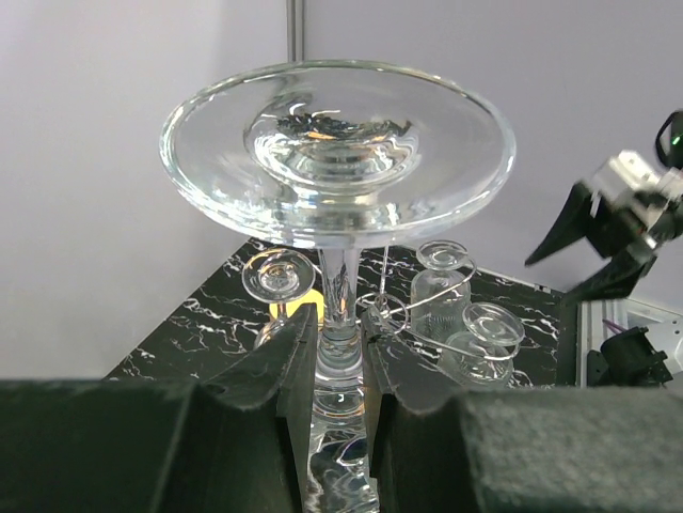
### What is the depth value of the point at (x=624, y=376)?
62.7 centimeters.

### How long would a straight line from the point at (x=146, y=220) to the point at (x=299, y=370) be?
66.7 centimeters.

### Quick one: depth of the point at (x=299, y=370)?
8.8 centimeters.

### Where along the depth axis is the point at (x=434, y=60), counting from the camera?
81.0 centimeters.

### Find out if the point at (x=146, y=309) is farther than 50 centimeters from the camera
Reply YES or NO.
YES.

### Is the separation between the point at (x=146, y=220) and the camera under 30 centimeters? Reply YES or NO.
NO.

